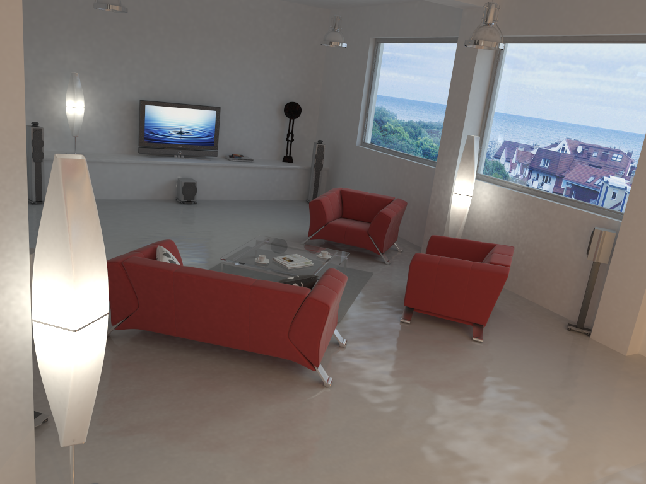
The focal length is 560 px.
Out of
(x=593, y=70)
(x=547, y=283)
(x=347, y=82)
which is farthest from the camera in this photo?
(x=347, y=82)

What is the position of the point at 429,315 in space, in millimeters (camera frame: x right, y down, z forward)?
(1116, 767, 5837)

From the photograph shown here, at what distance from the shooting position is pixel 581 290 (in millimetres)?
6053

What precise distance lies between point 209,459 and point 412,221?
5851 millimetres

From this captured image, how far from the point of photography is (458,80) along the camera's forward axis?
23.9 ft

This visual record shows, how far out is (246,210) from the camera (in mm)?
9313

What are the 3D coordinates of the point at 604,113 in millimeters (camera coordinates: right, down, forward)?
(2961, -1359, 5894)

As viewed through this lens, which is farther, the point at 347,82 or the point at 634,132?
the point at 347,82

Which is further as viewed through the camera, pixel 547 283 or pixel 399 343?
pixel 547 283

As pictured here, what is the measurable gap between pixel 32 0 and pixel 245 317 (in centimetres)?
684

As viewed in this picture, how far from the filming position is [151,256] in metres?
4.62

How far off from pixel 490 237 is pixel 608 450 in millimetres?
3641

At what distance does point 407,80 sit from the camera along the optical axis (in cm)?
872

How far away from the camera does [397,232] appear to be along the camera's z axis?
8.01 m

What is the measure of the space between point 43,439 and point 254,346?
1.52m

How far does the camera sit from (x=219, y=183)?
9780 mm

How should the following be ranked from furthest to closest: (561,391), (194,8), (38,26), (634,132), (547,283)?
(194,8)
(38,26)
(547,283)
(634,132)
(561,391)

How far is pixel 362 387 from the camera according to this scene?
14.0 ft

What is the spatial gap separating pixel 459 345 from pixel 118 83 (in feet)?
22.9

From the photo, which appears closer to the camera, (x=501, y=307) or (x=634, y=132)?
(x=634, y=132)

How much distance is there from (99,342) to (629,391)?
14.0 ft

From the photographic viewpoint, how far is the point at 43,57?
848 cm

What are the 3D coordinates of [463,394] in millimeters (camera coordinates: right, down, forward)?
(1098, 1187, 4358)
